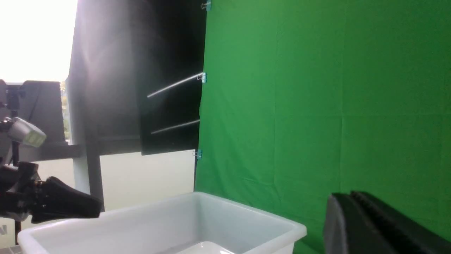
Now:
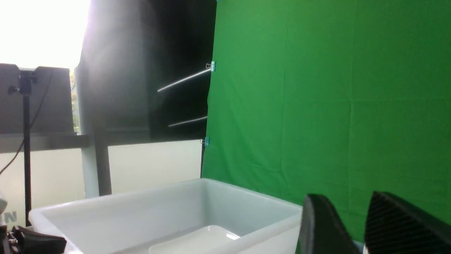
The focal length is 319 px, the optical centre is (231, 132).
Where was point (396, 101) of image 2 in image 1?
[388, 117]
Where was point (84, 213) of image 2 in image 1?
[74, 233]
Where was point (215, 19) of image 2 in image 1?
[207, 31]
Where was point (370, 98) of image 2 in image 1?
[362, 114]
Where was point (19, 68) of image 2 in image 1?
[6, 83]
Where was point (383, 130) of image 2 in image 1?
[376, 146]
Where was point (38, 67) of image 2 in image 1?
[26, 81]
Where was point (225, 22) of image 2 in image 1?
[216, 34]
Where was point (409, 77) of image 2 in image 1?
[400, 93]
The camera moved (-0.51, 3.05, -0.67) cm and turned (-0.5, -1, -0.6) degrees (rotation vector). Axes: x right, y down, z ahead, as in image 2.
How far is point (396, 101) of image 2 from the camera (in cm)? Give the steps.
In image 1: (388, 117)
Lens distortion: small
Without the rotation = (388, 117) rotated by (0.5, 1, 0.6) degrees = (395, 116)
Parallax in y = 116 - 101 = 15 px
Pixels from centre = 116 - 132 = -16 px
Depth = (focal length * move down - pixels from centre * move ahead) / parallax = (319 * 3.05 - (-16) * (-0.67)) / 15 = (972.95 - 10.72) / 15 = 962.23 / 15 = 64.1 cm
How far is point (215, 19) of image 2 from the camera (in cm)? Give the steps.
In image 1: (207, 31)
Lens distortion: small
Without the rotation = (207, 31) rotated by (0.5, 1, 0.6) degrees = (214, 28)
Parallax in y = 28 - 19 = 9 px, too small to triangulate
Depth ≈ 107.2 cm
